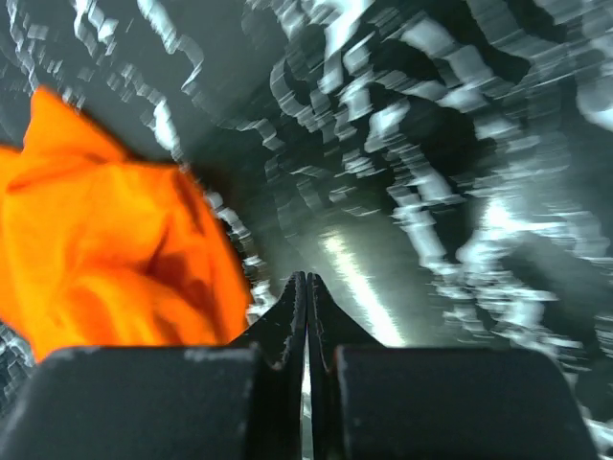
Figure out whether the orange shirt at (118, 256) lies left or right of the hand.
Left.
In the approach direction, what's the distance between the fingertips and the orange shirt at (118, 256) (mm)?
51 millimetres.
